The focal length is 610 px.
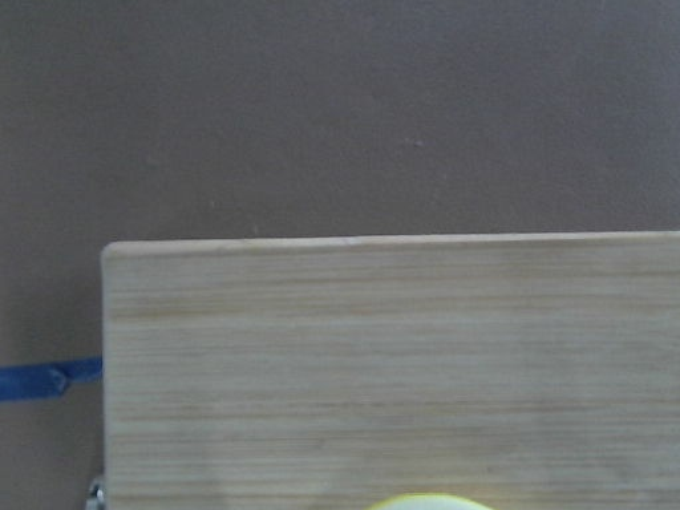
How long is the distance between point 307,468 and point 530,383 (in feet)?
0.200

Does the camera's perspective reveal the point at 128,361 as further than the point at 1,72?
No

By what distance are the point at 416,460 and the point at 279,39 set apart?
0.401 feet

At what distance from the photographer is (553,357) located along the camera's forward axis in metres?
0.152

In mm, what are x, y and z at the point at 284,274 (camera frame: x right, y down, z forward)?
(-14, 5, 159)

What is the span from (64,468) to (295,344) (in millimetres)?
82

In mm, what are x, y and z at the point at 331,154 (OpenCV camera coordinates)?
(-2, -29, 176)

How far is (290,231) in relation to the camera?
0.177 meters

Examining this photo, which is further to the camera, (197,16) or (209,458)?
(197,16)

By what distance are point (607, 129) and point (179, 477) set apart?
149 mm

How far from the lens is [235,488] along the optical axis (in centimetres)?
15.9

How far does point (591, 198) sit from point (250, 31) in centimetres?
10.8

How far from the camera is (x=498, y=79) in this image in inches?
6.81

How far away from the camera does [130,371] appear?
162mm

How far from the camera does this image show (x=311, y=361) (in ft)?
0.517

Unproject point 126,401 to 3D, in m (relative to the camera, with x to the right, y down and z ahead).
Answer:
(-0.055, 0.038, 0.161)

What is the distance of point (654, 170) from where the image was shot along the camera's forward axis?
16.8 cm

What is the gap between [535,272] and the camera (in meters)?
0.153

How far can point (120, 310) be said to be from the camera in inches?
6.39

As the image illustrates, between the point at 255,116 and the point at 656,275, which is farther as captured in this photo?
the point at 255,116
